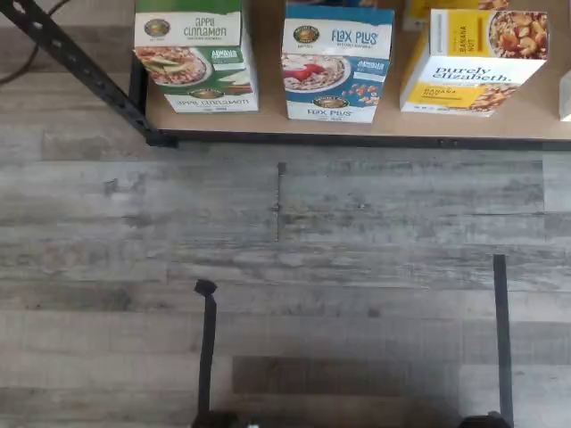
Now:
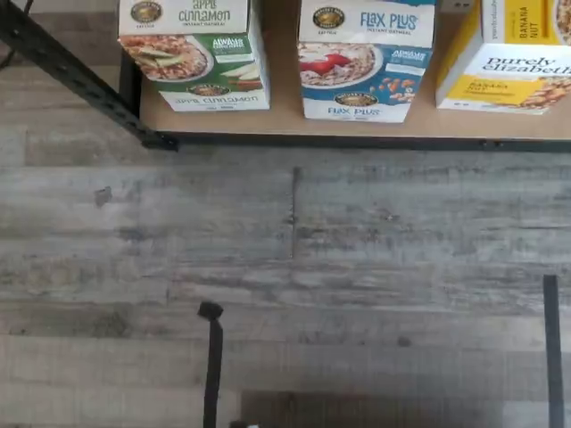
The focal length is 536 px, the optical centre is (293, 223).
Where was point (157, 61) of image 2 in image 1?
[164, 69]
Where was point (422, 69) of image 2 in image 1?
[382, 77]
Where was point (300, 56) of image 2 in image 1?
[283, 65]
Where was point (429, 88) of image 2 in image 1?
[393, 94]
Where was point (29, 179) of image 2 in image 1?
[45, 172]
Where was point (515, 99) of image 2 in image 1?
[463, 102]
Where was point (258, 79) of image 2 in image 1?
[248, 85]
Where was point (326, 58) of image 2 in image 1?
[305, 67]
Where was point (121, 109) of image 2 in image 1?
[131, 109]
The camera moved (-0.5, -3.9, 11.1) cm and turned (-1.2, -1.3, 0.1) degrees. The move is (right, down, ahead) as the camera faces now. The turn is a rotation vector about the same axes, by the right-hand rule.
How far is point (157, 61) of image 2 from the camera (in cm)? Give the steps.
Same point in image 1: (164, 69)
Lens distortion: small
Without the rotation = (164, 69) rotated by (1.2, 1.3, -0.1) degrees = (176, 58)
Parallax in x = 176 - 157 = 19 px
Pixels from centre = 176 - 293 = -117 px
Depth = (focal length * move right - pixels from centre * move ahead) / parallax = (536 * (-0.5) - (-117) * 11.1) / 19 = (-268 - (-1298.7)) / 19 = 1030.7 / 19 = 54.2 cm
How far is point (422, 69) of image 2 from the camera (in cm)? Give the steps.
Same point in image 1: (382, 77)
Lens distortion: small
Without the rotation = (382, 77) rotated by (1.2, 1.3, -0.1) degrees = (395, 64)
Parallax in x = 395 - 422 = -27 px
Pixels from centre = 395 - 293 = 102 px
Depth = (focal length * move right - pixels from centre * move ahead) / parallax = (536 * (-0.5) - 102 * 11.1) / (-27) = (-268 - 1132.2) / (-27) = -1400.2 / (-27) = 51.9 cm
